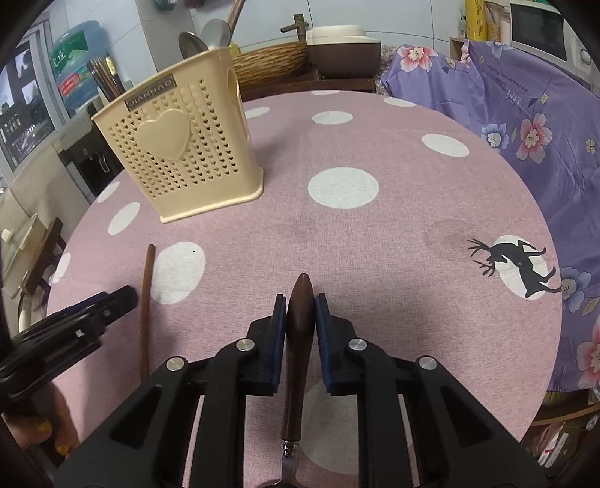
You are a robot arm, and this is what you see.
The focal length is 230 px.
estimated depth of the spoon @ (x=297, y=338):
4 inches.
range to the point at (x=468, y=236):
6 inches.
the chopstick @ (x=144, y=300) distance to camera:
7 inches.
